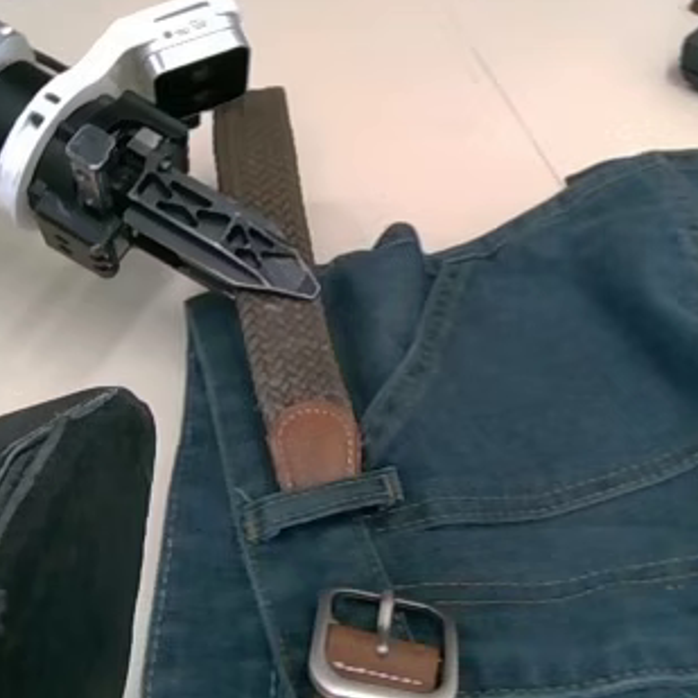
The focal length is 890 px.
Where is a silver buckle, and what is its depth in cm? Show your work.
Location: (330, 685)
Opposite edges: (312, 639), (456, 665)
Span in the image = √((456 - 312)² + (665 - 639)²) = 146 px
True span ≈ 4.2 cm
Distance from the camera = focal length × true span / span in the image = 890 × 4.2 / 146 = 25.6 cm
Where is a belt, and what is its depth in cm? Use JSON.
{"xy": [380, 685], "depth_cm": 24.4}
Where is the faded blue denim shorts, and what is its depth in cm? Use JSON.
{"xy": [565, 493], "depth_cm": 32.0}
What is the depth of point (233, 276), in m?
0.318
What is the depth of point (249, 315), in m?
0.319
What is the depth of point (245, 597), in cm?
28.0
